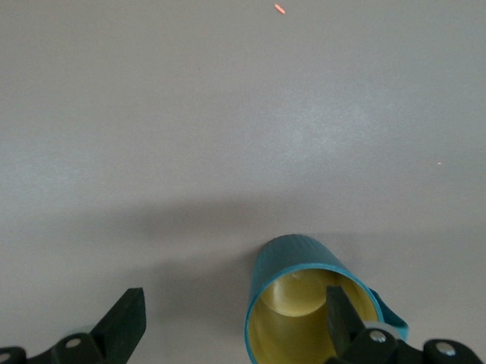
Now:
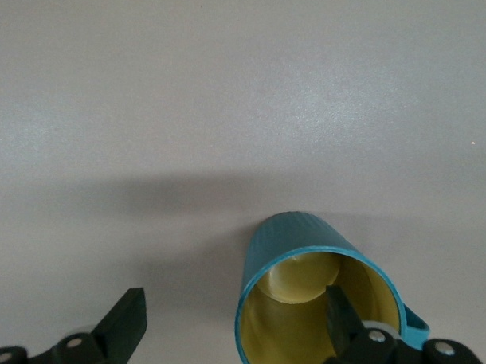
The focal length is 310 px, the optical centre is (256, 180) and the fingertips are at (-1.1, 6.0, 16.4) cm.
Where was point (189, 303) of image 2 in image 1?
[201, 320]
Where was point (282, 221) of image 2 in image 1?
[281, 242]
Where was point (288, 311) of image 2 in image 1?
[291, 322]
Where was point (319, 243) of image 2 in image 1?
[314, 260]
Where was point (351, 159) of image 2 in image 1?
[336, 185]
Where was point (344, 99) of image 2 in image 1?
[325, 135]
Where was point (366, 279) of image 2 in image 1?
[352, 289]
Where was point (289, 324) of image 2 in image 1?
[292, 333]
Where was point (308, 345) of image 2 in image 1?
[309, 350]
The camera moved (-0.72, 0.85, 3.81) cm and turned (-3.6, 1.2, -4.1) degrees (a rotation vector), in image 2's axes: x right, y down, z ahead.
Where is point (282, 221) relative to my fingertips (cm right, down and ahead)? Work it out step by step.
Match in image 1: (281, 242)
Lens distortion: small, but the parallax is too slight for a reliable depth
Depth ~ 21.2 cm
Right of the camera = (x - centre x) * depth / focal length = (282 - 256) * 21.2 / 310 = 1.8 cm
Down from the camera = (y - centre y) * depth / focal length = (221 - 180) * 21.2 / 310 = 2.8 cm
Offset = (right, down, depth) - fingertips = (1.8, 2.8, 21.2) - (-1.1, 6.0, 16.4) = (2.9, -3.2, 4.8) cm
Between the fingers? no
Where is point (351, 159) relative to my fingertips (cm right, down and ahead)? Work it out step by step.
Match in image 1: (336, 185)
Lens distortion: small
Without the rotation = (336, 185) rotated by (3.6, -1.2, 4.1) degrees = (329, 171)
Disparity in x = 329 - 351 = -22 px
Pixels from centre = 329 - 256 = 73 px
Depth = (focal length * move right - pixels from centre * move ahead) / disparity = (310 * (-0.72) - 73 * 3.81) / (-22) = (-223.2 - 278.13) / (-22) = -501.33 / (-22) = 22.8 cm
Right of the camera = (x - centre x) * depth / focal length = (351 - 256) * 22.8 / 310 = 7.0 cm
Down from the camera = (y - centre y) * depth / focal length = (159 - 180) * 22.8 / 310 = -1.5 cm
Offset = (right, down, depth) - fingertips = (7.0, -1.5, 22.8) - (-1.1, 6.0, 16.4) = (8.1, -7.5, 6.4) cm
Between the fingers? no
